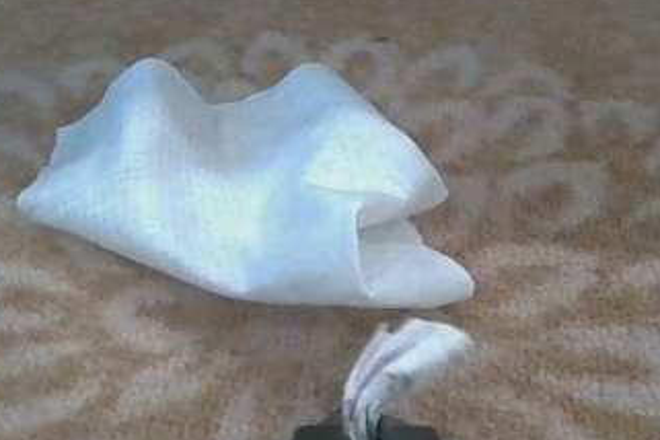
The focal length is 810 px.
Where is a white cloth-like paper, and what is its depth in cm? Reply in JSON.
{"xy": [280, 194], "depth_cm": 27.7}
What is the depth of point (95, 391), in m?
0.24
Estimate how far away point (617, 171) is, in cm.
33.0
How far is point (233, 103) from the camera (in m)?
0.34
